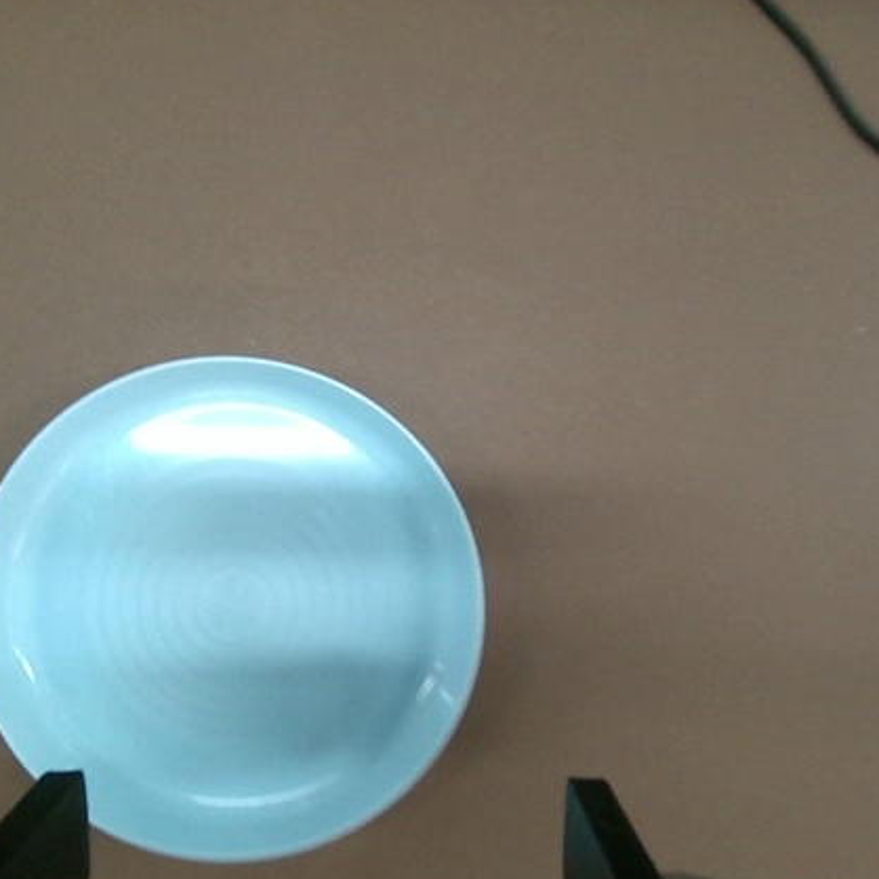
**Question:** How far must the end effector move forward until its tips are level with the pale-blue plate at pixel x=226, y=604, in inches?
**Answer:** approx. 5.7 in

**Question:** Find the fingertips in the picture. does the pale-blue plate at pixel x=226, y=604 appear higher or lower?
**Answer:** higher

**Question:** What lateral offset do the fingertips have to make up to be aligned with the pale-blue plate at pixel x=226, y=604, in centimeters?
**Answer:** left: 4.9 cm

